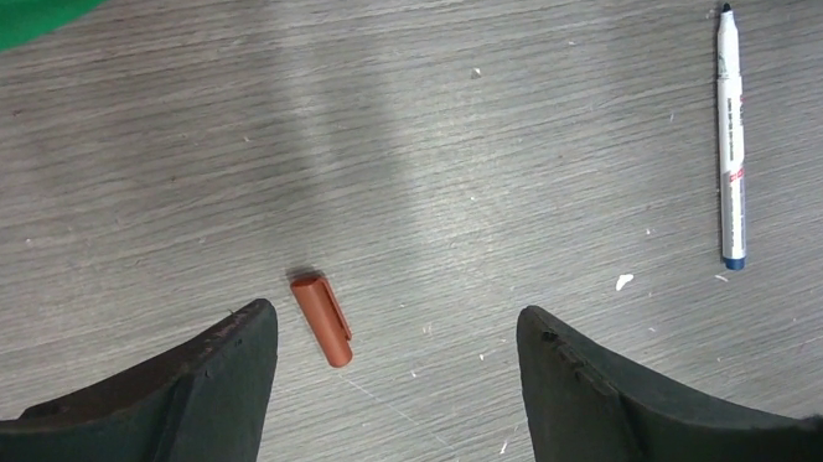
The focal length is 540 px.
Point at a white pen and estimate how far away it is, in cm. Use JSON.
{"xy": [730, 84], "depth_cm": 24.8}
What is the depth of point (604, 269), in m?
0.26
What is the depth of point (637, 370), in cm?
9.4
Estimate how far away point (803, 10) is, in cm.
25.5
